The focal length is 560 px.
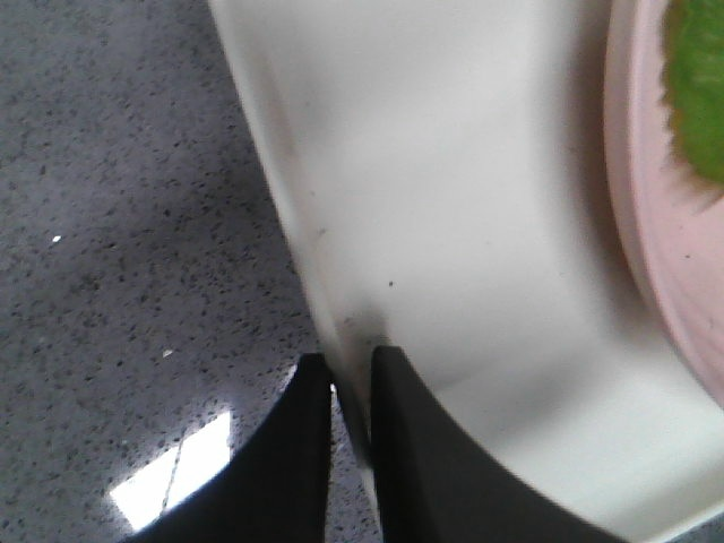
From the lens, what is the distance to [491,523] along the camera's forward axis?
2.43 inches

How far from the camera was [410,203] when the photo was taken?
0.419 feet

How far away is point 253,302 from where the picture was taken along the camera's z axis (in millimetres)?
245

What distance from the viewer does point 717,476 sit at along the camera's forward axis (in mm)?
161

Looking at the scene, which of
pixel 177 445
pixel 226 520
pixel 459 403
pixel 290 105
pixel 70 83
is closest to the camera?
pixel 226 520

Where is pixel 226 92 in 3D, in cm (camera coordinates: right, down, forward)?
(-5.0, -6.3, 22.9)

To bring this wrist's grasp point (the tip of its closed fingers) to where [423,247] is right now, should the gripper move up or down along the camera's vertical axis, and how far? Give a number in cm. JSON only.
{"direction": "up", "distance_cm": 3.0}

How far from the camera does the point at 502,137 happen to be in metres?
0.130

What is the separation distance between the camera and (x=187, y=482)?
0.243 metres

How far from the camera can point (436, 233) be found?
0.428 ft

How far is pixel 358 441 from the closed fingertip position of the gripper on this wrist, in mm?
16

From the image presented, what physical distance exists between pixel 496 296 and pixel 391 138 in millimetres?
47

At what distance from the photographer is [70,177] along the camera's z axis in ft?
0.765

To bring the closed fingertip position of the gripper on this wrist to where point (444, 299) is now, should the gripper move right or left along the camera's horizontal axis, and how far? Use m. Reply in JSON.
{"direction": "right", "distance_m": 0.022}

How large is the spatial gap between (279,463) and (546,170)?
3.71 inches

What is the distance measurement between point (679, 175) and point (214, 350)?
0.187m

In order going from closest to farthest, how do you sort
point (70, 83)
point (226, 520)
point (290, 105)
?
point (226, 520) < point (290, 105) < point (70, 83)

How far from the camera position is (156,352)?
240 millimetres

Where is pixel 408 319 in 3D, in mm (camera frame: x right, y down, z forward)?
(14, 18, 133)

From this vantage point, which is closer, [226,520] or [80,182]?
[226,520]

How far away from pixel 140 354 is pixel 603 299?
18.4 centimetres

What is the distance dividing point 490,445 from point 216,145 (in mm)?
158

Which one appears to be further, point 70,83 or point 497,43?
point 70,83

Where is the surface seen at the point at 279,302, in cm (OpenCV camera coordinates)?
(-3.1, 2.5, 24.6)

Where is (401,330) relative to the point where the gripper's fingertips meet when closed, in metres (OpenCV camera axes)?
(0.012, -0.010, 0.013)

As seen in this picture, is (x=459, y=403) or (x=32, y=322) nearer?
(x=459, y=403)
